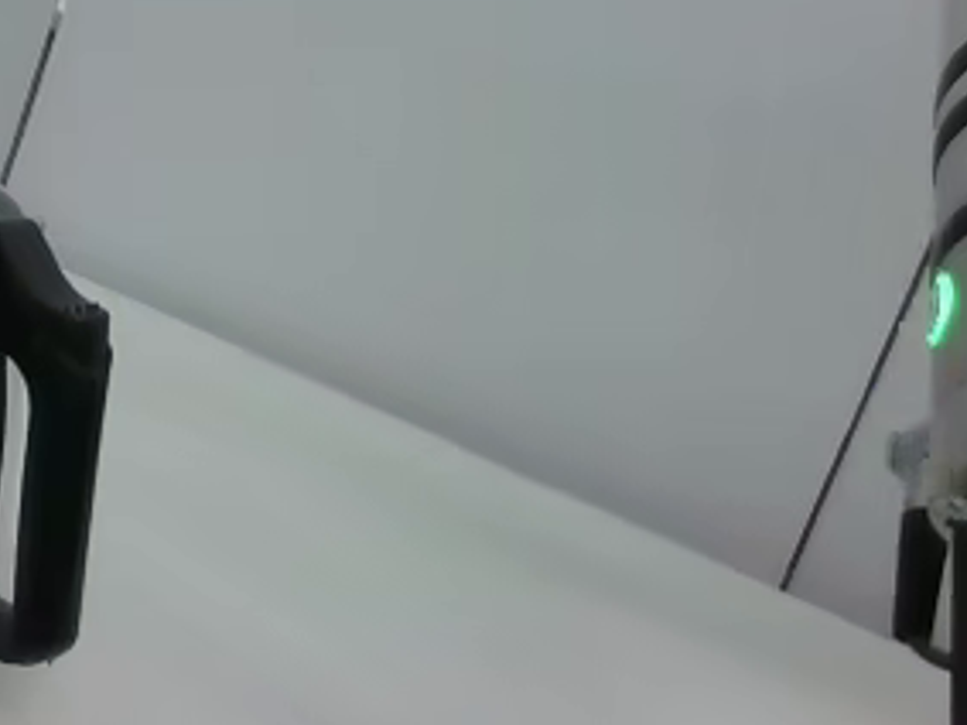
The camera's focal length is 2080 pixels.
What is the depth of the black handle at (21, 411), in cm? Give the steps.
Actual size ≈ 10.8 cm
Opposite edges: (7, 662), (33, 225)
Apparent size = √((33 − 7)² + (662 − 225)²) = 438 px
Distance = focal length × actual size ÷ apparent size = 2080 × 10.8 ÷ 438 = 51.3 cm
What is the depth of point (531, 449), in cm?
90.4
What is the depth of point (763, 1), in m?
0.852
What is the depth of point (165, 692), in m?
0.570
